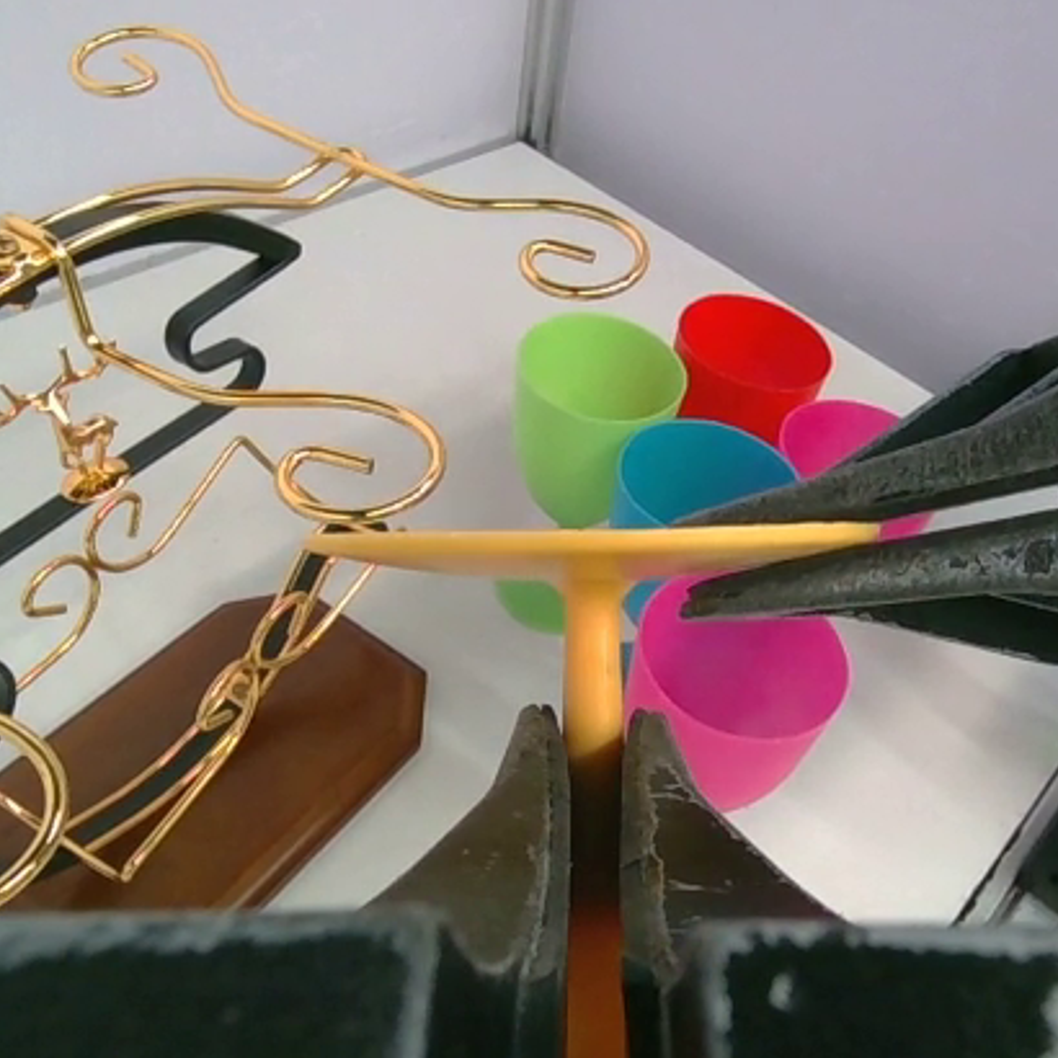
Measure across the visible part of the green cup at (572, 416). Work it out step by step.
Physical size ≈ 9.9 cm
Edges: (527, 484), (634, 323)
Size in the image = √((634 - 527)² + (484 - 323)²) = 193 px
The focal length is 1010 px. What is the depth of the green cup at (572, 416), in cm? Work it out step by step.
Distance = focal length · physical size / size in the image = 1010 · 9.9 / 193 = 51.8 cm
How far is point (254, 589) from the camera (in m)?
0.571
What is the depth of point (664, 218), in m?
0.967
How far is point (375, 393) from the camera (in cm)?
69.7
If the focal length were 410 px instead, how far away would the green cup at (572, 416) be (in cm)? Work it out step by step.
Distance = focal length · physical size / size in the image = 410 · 9.9 / 193 = 21.0 cm
